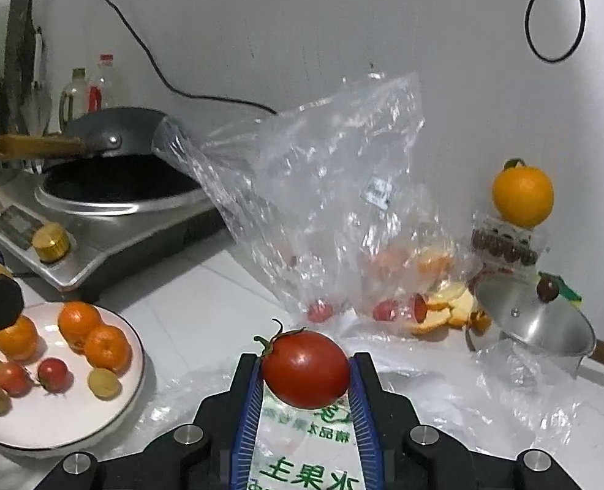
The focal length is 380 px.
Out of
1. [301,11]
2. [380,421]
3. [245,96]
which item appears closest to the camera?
[380,421]

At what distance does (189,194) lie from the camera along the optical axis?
0.47 metres

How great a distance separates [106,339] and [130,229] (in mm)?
146

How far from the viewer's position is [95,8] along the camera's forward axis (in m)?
0.72

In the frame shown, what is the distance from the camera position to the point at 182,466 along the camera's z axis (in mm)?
66

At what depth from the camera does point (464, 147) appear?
1.928 feet

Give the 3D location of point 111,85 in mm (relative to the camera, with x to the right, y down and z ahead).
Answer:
(-423, -362, 713)

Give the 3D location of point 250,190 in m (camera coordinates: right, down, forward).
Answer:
(-0.066, -0.071, 0.484)

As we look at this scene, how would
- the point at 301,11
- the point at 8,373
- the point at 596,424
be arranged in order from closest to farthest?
the point at 8,373, the point at 596,424, the point at 301,11

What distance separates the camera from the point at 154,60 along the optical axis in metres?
0.73

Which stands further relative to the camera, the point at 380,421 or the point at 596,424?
the point at 596,424

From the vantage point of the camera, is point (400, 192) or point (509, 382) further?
point (400, 192)

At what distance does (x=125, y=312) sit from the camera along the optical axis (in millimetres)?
378

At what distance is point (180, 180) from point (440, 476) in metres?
0.49

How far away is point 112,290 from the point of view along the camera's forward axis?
405 millimetres

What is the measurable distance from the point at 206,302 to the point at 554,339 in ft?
1.35

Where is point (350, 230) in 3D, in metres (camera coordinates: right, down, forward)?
(0.051, -0.016, 0.400)

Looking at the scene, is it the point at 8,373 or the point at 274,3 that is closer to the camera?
the point at 8,373

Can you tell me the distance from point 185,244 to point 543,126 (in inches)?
23.86

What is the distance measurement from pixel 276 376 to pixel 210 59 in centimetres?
73.8

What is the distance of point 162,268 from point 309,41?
1.541 ft

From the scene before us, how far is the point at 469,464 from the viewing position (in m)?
0.06

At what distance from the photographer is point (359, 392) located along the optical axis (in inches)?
3.82
